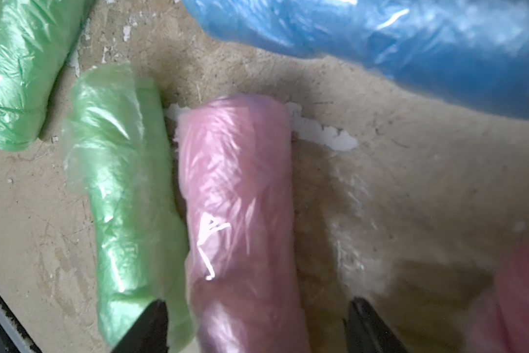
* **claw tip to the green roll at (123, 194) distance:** 7 centimetres
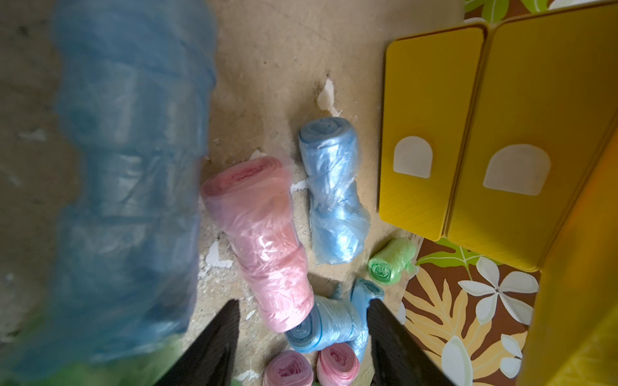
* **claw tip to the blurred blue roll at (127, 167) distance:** 8 centimetres
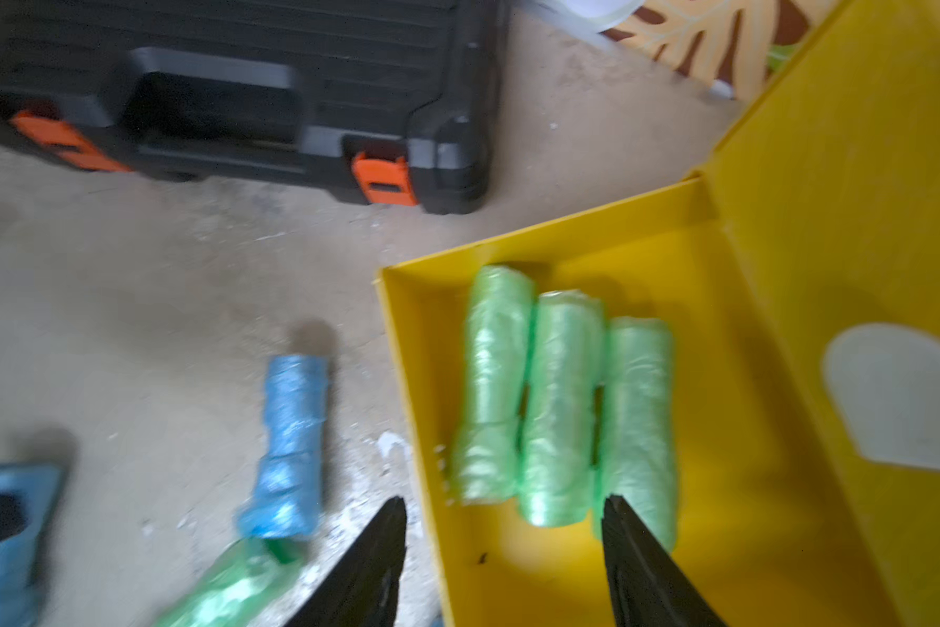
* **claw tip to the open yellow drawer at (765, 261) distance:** 13 centimetres
